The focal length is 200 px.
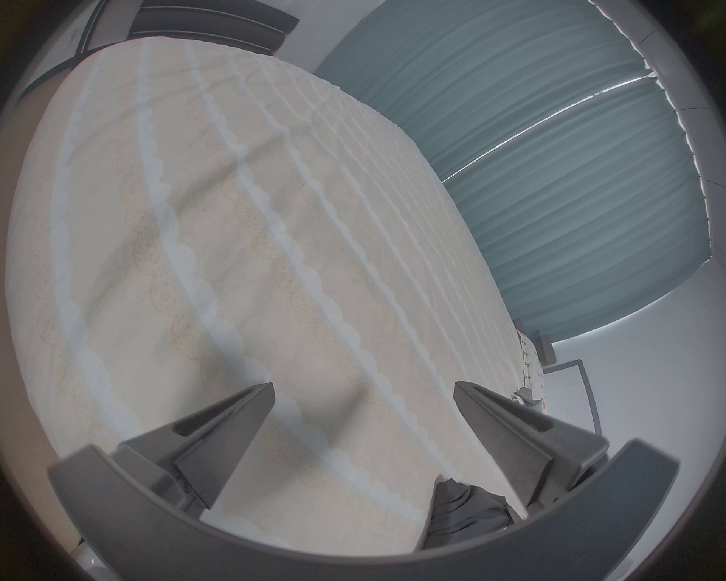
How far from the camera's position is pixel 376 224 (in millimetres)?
257

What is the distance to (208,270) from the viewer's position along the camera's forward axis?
102 millimetres

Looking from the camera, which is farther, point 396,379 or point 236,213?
point 396,379

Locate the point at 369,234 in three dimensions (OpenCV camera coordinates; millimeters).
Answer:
(10, -69, 237)

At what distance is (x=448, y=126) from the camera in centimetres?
107.5

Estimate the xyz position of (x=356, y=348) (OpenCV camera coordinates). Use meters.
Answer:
(-0.005, 0.050, 0.162)

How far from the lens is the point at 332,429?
121 mm

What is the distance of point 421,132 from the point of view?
118.7 cm

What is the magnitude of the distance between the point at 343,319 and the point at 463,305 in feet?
1.107

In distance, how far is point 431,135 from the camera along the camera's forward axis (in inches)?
46.03

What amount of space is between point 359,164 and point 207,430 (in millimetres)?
364

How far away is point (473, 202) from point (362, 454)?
159.5cm

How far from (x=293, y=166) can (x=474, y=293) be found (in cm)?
54.5

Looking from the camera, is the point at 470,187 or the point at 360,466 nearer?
the point at 360,466

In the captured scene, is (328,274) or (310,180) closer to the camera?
(328,274)

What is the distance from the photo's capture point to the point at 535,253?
3.788ft

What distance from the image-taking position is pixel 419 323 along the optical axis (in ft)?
0.801

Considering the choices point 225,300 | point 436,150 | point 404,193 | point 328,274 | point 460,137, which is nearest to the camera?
point 225,300

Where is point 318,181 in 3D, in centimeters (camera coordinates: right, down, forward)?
(-5.0, -12.5, 20.5)

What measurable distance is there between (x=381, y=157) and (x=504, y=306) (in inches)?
44.52

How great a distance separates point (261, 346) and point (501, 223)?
1.630 metres

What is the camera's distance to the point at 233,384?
92 mm

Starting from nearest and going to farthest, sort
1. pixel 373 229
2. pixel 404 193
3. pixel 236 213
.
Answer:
pixel 236 213 → pixel 373 229 → pixel 404 193
